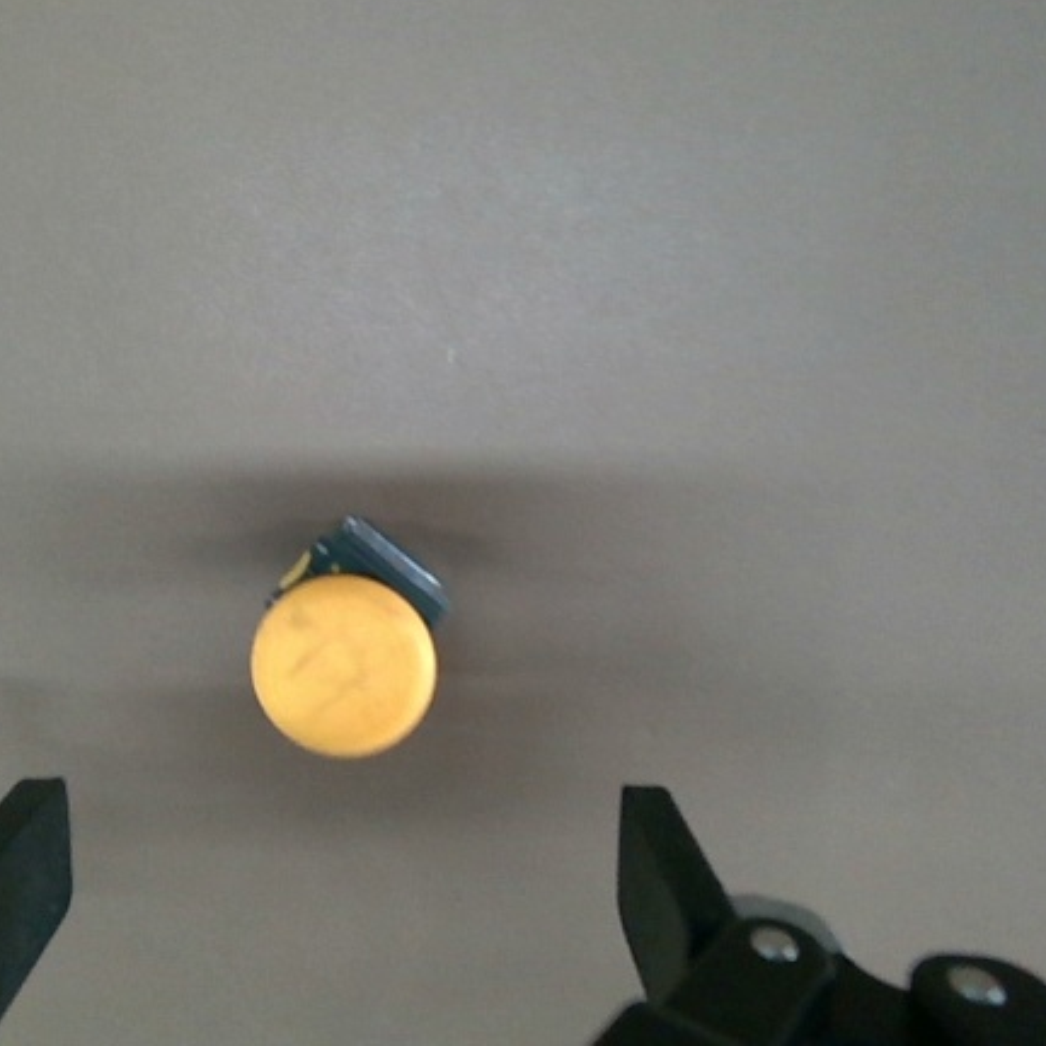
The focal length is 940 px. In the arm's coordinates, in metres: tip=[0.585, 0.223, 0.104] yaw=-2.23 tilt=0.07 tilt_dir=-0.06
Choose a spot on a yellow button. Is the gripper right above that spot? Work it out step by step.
Yellow button: pixel (342, 664)
Going straight down, the gripper lands at: (368, 742)
Offset right in the image ≈ -0.006 m
Offset up in the image ≈ 0.017 m
Image right, in the arm's axes = (cos(yaw), sin(yaw)) = (cos(-2.23), sin(-2.23)) = (-0.612, -0.790)
Image up, in the arm's axes = (-sin(yaw), cos(yaw)) = (0.790, -0.612)
Move = offset right × image right + offset up × image up = -0.006 × (-0.612, -0.790) + 0.017 × (0.790, -0.612) = (0.017, -0.006) m
New position = tip + move = (0.585, 0.223) + (0.017, -0.006) = (0.602, 0.217) m
Distance to move = √(0.017² + (-0.006)²) = 0.018 m
Lined up (within 0.02 m)? 0.018 < 0.02, so yes
